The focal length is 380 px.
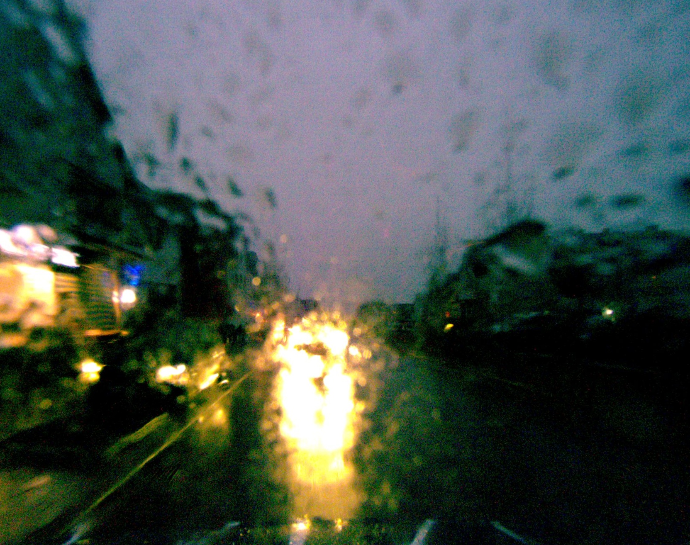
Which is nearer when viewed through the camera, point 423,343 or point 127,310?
point 127,310

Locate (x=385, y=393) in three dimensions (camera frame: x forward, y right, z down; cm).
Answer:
(840, 88, 274)

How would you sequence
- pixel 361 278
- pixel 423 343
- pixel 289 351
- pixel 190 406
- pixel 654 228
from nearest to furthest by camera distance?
pixel 190 406 → pixel 289 351 → pixel 423 343 → pixel 654 228 → pixel 361 278

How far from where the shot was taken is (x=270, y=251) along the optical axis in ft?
107

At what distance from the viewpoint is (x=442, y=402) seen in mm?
7469

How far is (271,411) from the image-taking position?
22.8 feet

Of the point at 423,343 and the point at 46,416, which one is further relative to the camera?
the point at 423,343

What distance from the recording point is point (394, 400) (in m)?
7.69

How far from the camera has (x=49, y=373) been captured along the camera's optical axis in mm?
7724

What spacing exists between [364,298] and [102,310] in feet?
110

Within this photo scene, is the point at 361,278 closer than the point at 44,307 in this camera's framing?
No

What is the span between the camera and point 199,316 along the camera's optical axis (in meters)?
23.0

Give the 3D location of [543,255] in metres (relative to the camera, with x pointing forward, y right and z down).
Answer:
(45.48, 21.63, -1.58)

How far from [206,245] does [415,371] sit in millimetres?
16586

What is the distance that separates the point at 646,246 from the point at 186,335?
32.6 m

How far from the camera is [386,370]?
39.6 feet

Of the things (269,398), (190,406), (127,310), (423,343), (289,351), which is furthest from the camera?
(423,343)

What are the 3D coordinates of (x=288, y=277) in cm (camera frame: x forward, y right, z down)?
(3234, -497, 48)

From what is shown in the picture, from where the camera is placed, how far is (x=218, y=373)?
26.8 ft

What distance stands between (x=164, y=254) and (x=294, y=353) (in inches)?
298

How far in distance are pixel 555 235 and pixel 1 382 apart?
204ft

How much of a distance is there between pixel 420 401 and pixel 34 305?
378 inches

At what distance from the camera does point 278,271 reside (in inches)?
1292
